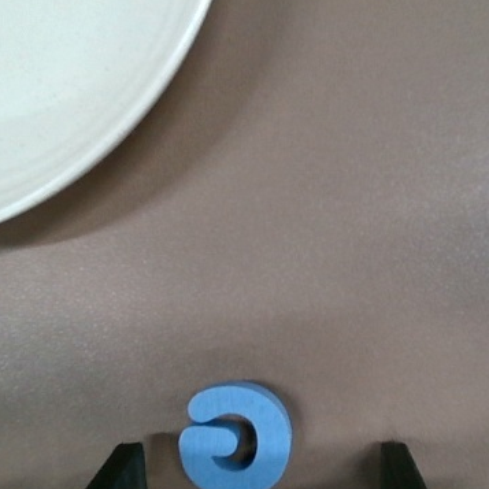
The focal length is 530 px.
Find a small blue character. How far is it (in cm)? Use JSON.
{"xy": [208, 444], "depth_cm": 14.7}
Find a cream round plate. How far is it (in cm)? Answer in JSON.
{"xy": [11, 55], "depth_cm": 16.1}
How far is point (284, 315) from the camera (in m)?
0.153
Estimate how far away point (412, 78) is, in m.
0.152
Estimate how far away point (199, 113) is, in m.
0.157
